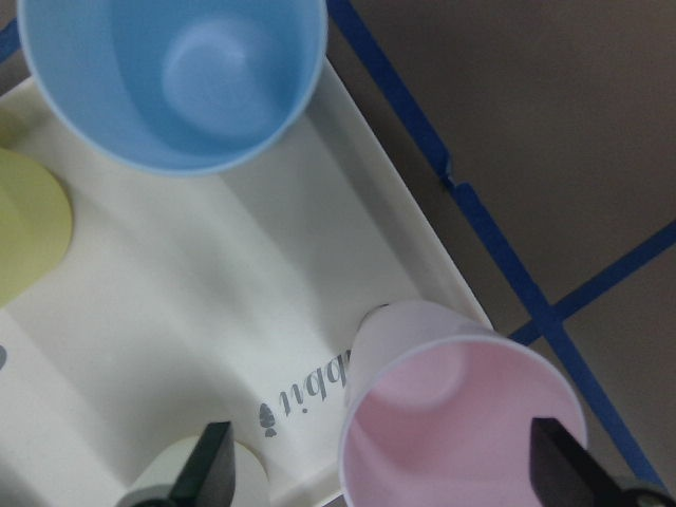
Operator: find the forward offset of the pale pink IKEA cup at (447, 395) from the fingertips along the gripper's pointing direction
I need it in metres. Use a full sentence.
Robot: Along where the gripper points, the separation between its tips and the pale pink IKEA cup at (447, 395) is 0.070 m.
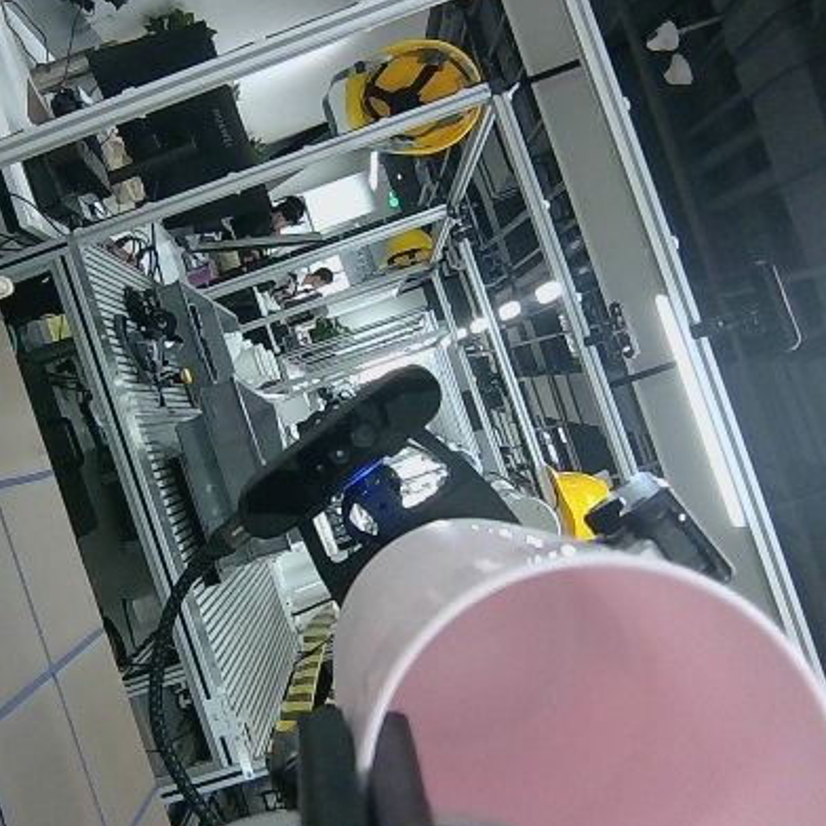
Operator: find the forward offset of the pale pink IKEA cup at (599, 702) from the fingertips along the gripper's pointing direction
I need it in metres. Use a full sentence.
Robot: Along where the gripper points, the separation between its tips and the pale pink IKEA cup at (599, 702) is 0.042 m.
